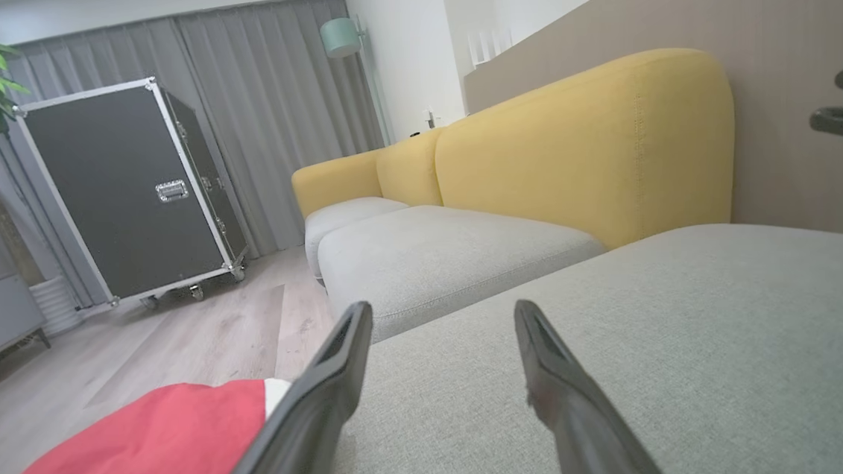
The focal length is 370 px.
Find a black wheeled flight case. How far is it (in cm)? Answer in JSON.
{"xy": [128, 192], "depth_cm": 203.6}
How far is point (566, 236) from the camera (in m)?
0.792
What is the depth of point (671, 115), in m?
0.692
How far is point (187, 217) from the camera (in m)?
2.177
